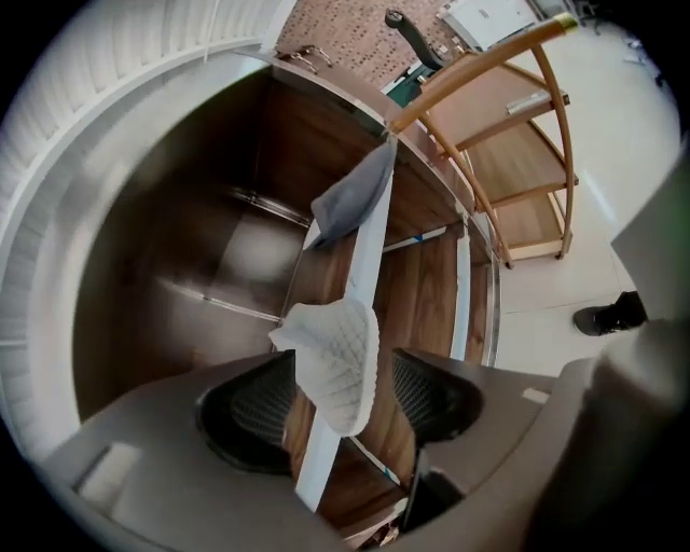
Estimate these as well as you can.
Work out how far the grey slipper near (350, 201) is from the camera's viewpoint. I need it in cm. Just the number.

19.7

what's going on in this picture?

a gripper is holding a white slipper-like object over a wood-panelled cabinet or rack, with a wooden shelf cart and someone's dark shoe off to the right.

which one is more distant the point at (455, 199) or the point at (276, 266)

point at (276, 266)

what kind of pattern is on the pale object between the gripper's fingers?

quilted criss-cross lines

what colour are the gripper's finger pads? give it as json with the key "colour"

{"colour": "black"}

